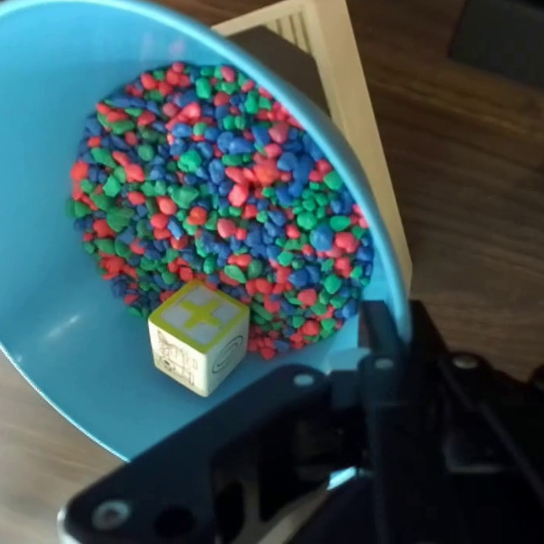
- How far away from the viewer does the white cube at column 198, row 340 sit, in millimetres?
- About 212 millimetres
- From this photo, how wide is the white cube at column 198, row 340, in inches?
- About 1.6 inches
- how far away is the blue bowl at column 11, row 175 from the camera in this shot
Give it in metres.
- About 0.210 metres
